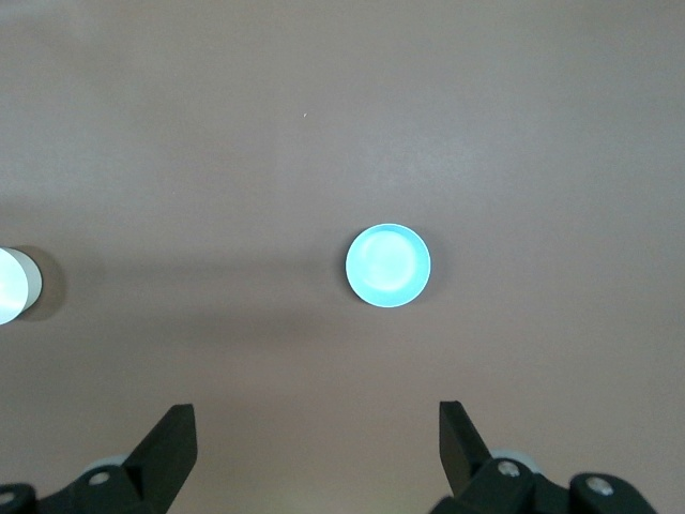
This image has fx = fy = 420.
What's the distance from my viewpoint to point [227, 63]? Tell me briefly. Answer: Depth: 59.9 centimeters.
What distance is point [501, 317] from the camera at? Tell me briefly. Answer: Estimated at 63.7 centimeters.
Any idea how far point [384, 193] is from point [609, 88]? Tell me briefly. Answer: Straight line: 35.4 centimeters.
